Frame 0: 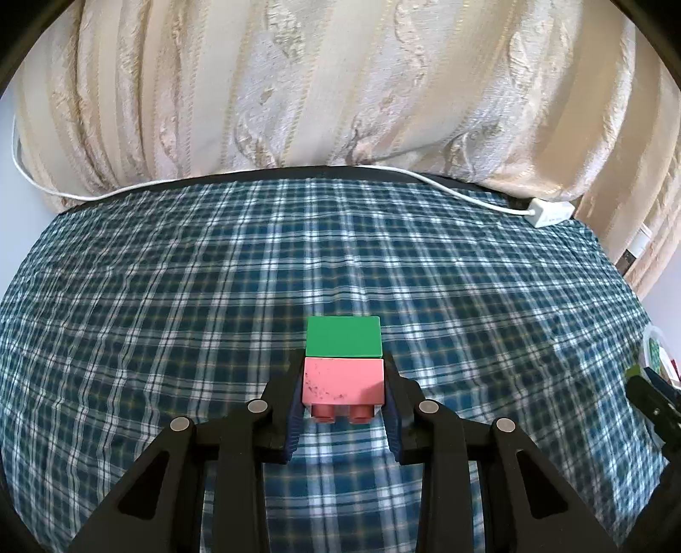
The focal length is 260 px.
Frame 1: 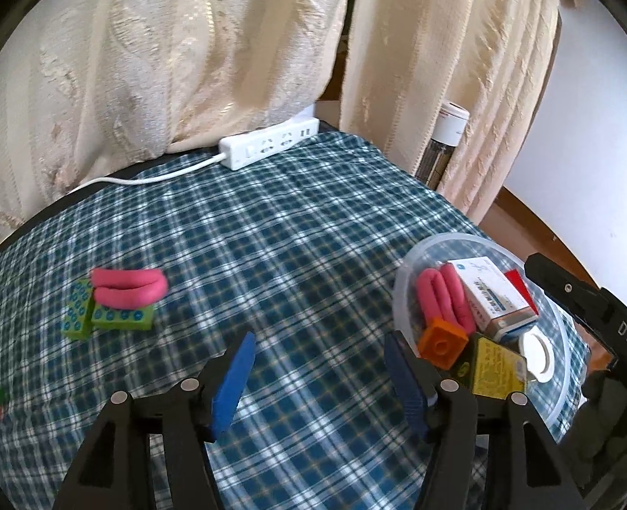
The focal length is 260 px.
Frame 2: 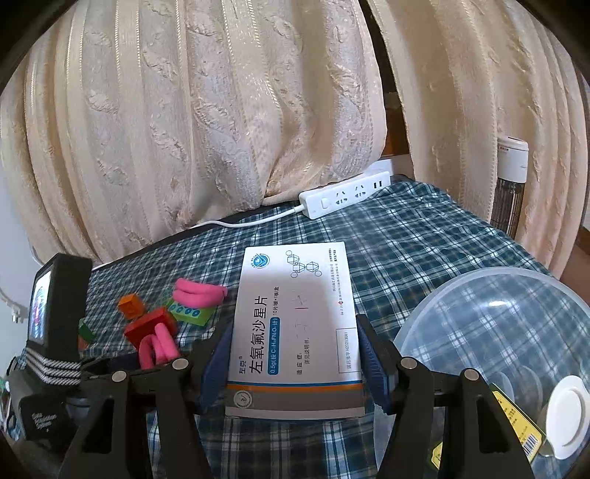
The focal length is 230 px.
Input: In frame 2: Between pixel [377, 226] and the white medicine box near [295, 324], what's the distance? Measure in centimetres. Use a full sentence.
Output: The Euclidean distance from pixel [377, 226] to the white medicine box near [295, 324] measures 25.5 cm.
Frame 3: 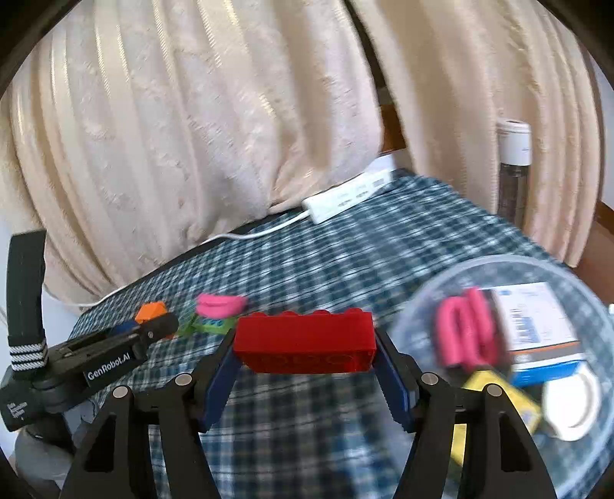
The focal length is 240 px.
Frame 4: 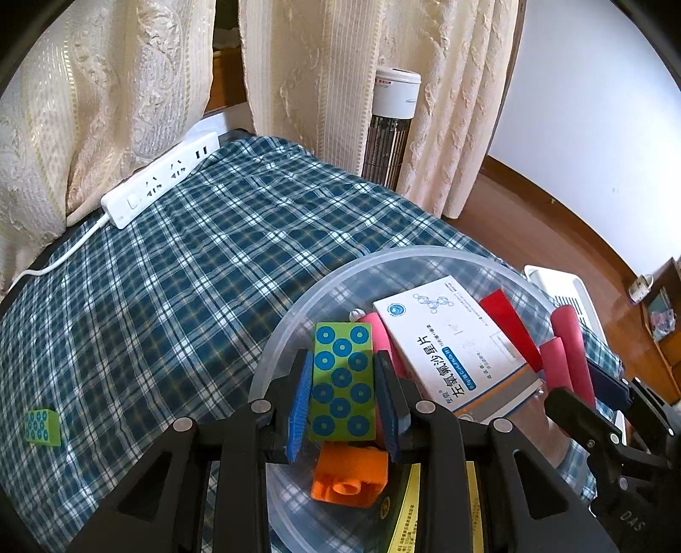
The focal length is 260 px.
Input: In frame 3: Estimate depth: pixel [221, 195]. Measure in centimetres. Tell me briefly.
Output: The depth of pixel [221, 195] is 42.9 cm.
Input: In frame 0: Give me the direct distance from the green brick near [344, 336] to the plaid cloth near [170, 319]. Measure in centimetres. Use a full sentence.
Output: The real-world distance between the green brick near [344, 336] and the plaid cloth near [170, 319] is approximately 15.7 cm.
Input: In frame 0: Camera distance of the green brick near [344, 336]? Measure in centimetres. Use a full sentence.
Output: The green brick near [344, 336] has a depth from the camera of 10.8 cm.
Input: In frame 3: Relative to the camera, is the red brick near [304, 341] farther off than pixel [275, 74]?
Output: no
